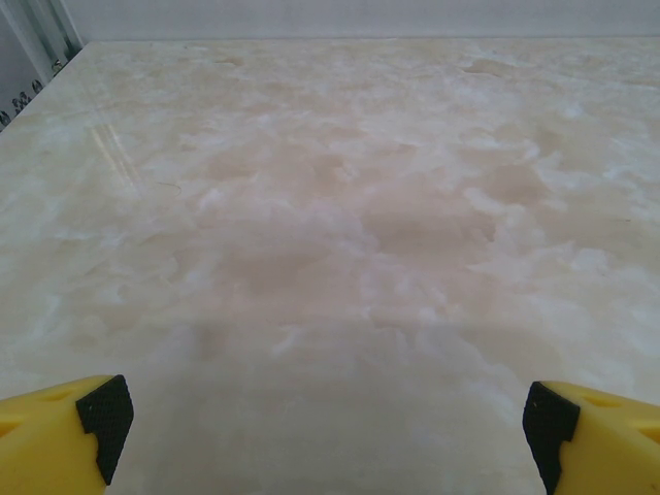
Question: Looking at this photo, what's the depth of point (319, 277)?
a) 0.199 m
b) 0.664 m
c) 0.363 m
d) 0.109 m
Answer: a

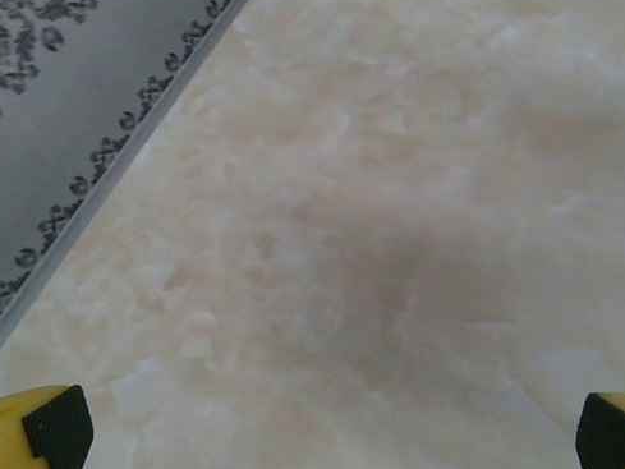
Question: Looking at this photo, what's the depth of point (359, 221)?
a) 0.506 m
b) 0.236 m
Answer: b

